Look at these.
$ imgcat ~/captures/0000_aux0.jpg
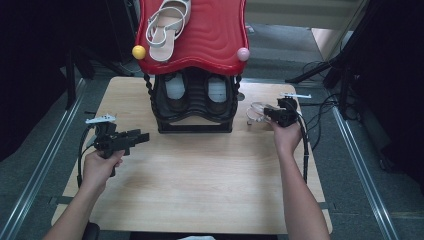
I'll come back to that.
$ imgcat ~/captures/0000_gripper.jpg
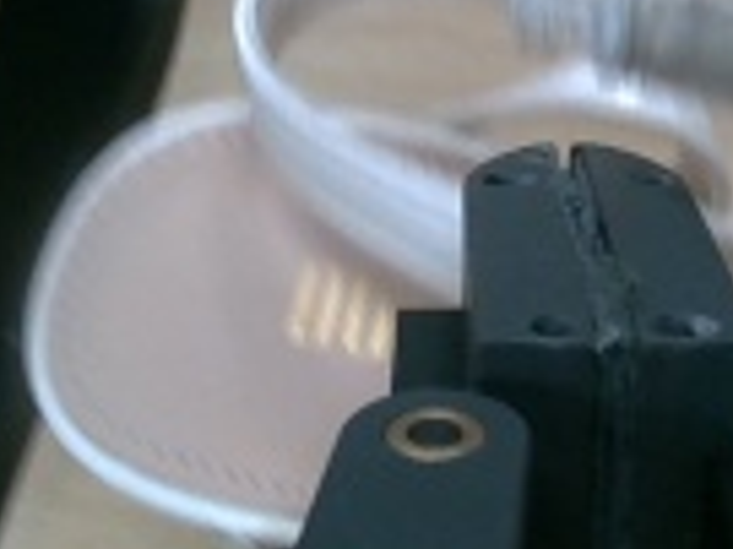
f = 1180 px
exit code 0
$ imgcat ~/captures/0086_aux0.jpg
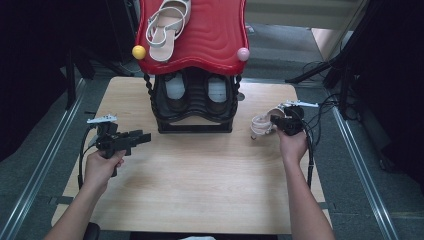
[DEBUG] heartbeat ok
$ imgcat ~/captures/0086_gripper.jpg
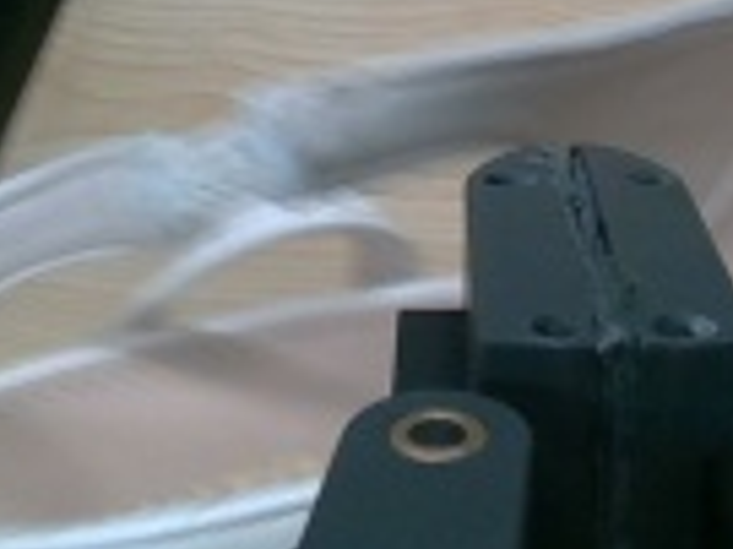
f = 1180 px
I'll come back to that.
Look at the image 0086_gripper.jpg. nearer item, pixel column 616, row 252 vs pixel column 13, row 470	Pixel column 616, row 252.
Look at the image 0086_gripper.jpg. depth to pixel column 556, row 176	5 inches.
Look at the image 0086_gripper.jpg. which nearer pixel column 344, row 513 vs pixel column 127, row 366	Pixel column 344, row 513.
